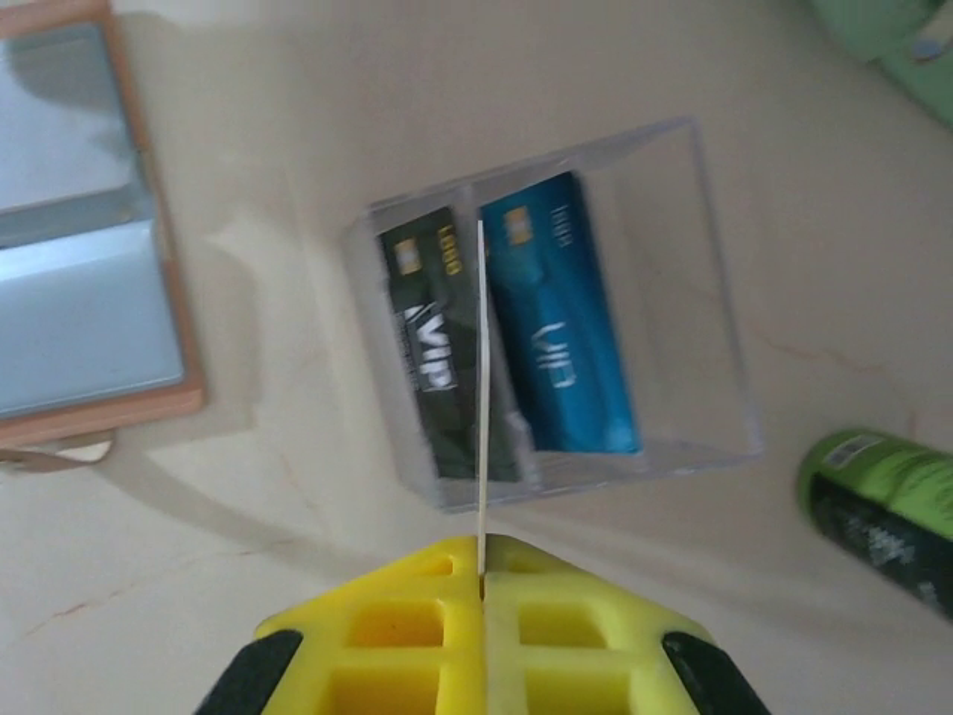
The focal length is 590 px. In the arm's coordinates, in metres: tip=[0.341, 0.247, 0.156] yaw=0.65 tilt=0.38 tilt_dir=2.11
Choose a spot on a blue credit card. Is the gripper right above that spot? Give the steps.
Blue credit card: at (560, 329)
Going straight down, the gripper lands at: (466, 428)
Error right in the picture ≈ 0.030 m
Error up in the picture ≈ 0.034 m
Picture right, in the arm's axes = (cos(yaw), sin(yaw)) = (cos(0.65), sin(0.65)) = (0.796, 0.605)
Picture up, in the arm's axes = (-sin(yaw), cos(yaw)) = (-0.605, 0.796)
Move = error right * picture right + error up * picture up = 0.030 * (0.796, 0.605) + 0.034 * (-0.605, 0.796) = (0.003, 0.045) m
New position = tip + move = (0.341, 0.247) + (0.003, 0.045) = (0.344, 0.292) m
Distance to move = sqrt(0.003^2 + 0.045^2) = 0.045 m
Lined up (within 0.02 m)? 0.045 >= 0.02, so no
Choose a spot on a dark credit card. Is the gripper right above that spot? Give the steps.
Dark credit card: at (428, 335)
Going straight down, the gripper lands at: (466, 428)
Error right in the picture ≈ -0.013 m
Error up in the picture ≈ 0.031 m
Picture right, in the arm's axes = (cos(yaw), sin(yaw)) = (cos(0.65), sin(0.65)) = (0.796, 0.605)
Picture up, in the arm's axes = (-sin(yaw), cos(yaw)) = (-0.605, 0.796)
Move = error right * picture right + error up * picture up = -0.013 * (0.796, 0.605) + 0.031 * (-0.605, 0.796) = (-0.029, 0.017) m
New position = tip + move = (0.341, 0.247) + (-0.029, 0.017) = (0.312, 0.264) m
Distance to move = sqrt((-0.029)^2 + 0.017^2) = 0.034 m
Lined up (within 0.02 m)? 0.034 >= 0.02, so no
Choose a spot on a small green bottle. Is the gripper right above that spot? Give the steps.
Small green bottle: at (885, 513)
Going straight down, the gripper lands at: (466, 428)
Error right in the picture ≈ 0.135 m
Error up in the picture ≈ -0.025 m
Picture right, in the arm's axes = (cos(yaw), sin(yaw)) = (cos(0.65), sin(0.65)) = (0.796, 0.605)
Picture up, in the arm's axes = (-sin(yaw), cos(yaw)) = (-0.605, 0.796)
Move = error right * picture right + error up * picture up = 0.135 * (0.796, 0.605) + (-0.025) * (-0.605, 0.796) = (0.123, 0.062) m
New position = tip + move = (0.341, 0.247) + (0.123, 0.062) = (0.464, 0.309) m
Distance to move = sqrt(0.123^2 + 0.062^2) = 0.138 m
Lined up (within 0.02 m)? 0.138 >= 0.02, so no
